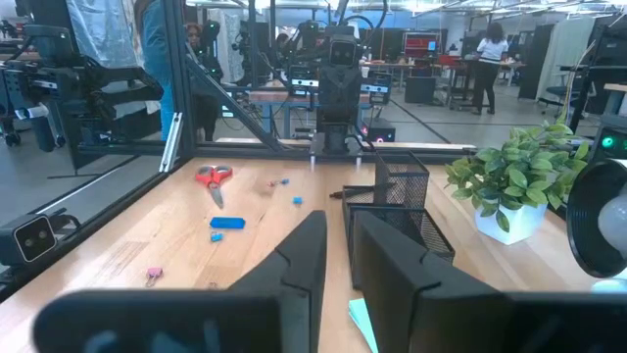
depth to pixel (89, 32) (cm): 227.6
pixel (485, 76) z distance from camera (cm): 436.0
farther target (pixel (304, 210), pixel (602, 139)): pixel (602, 139)
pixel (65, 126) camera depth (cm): 77.3
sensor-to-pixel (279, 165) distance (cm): 73.2
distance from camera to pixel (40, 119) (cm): 79.2
